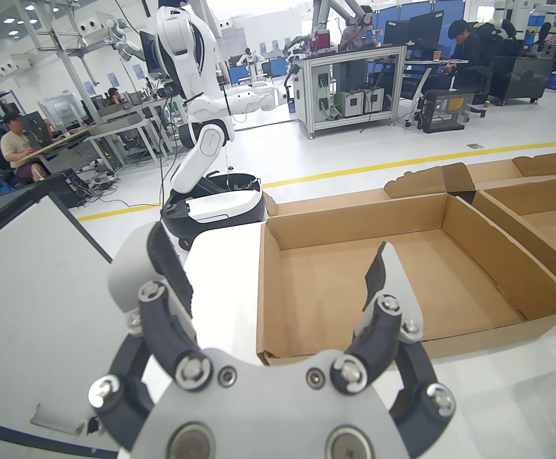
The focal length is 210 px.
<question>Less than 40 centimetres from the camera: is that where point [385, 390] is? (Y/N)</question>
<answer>Y</answer>
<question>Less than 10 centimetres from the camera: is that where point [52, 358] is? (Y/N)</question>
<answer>N</answer>
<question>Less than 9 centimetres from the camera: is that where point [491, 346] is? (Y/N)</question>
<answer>N</answer>
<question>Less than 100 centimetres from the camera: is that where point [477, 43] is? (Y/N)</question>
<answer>N</answer>
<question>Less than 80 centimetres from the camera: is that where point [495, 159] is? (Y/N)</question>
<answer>N</answer>
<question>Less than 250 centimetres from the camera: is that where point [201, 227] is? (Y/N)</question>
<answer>Y</answer>
